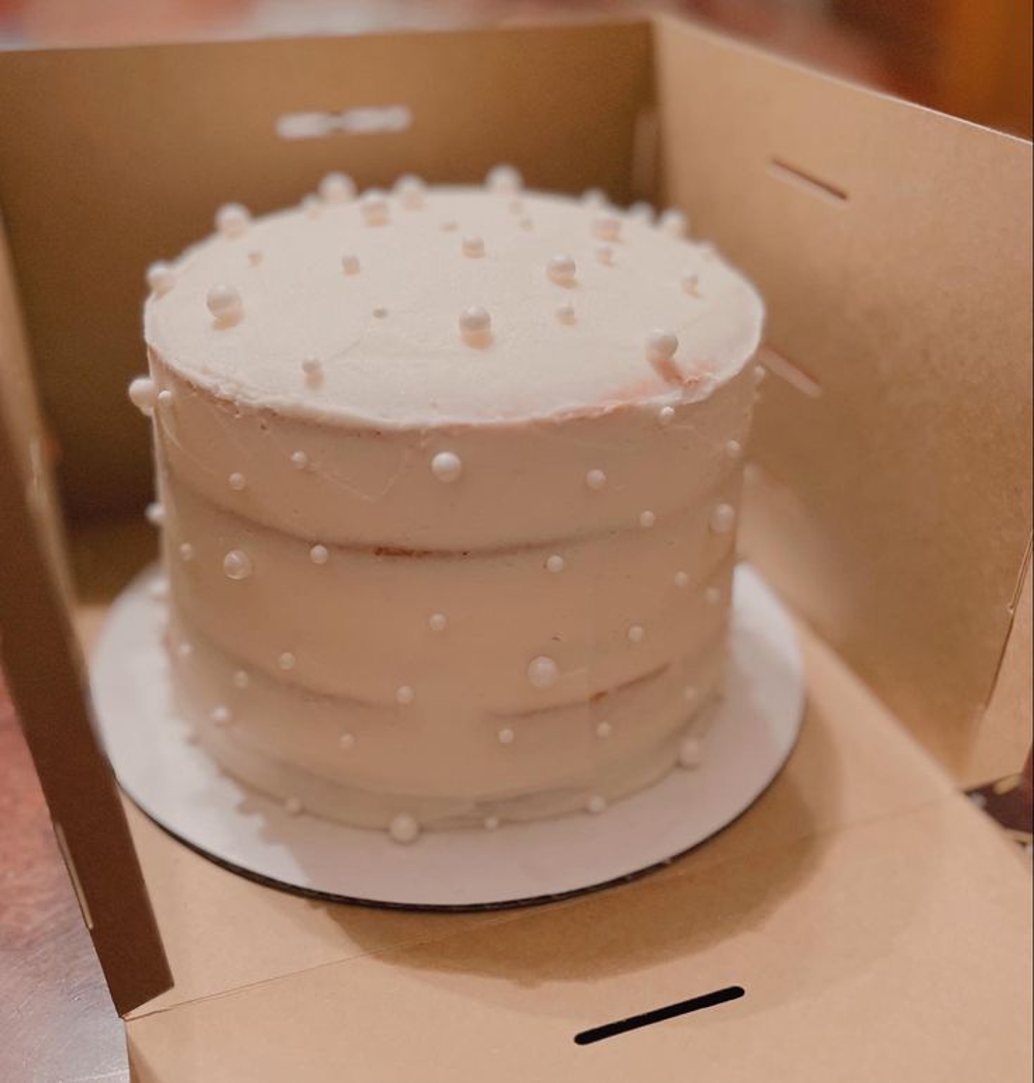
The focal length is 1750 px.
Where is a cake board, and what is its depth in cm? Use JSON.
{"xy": [467, 851], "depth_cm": 47.1}
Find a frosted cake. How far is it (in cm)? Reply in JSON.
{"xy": [446, 500], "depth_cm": 42.5}
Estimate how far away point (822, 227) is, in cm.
53.3
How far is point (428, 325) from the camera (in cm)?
44.1
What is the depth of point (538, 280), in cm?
46.6
